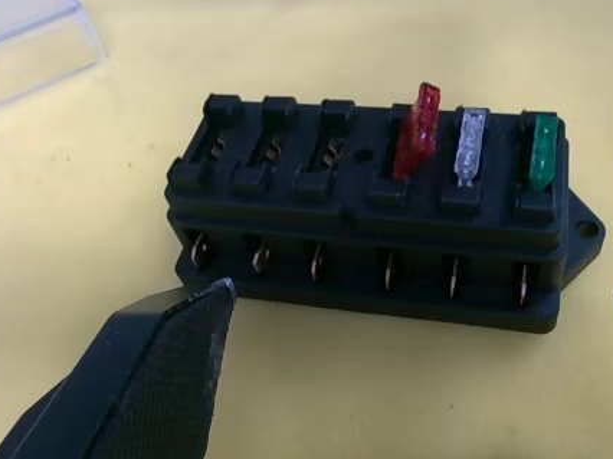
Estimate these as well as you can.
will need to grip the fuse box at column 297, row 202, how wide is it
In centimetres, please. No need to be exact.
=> 5 cm
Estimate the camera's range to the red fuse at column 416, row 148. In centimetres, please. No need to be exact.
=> 12 cm
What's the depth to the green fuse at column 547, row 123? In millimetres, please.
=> 127 mm
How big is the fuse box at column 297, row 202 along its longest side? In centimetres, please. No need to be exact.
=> 11 cm
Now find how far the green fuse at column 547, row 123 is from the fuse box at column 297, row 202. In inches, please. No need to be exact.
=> 2 in
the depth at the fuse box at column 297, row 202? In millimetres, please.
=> 126 mm
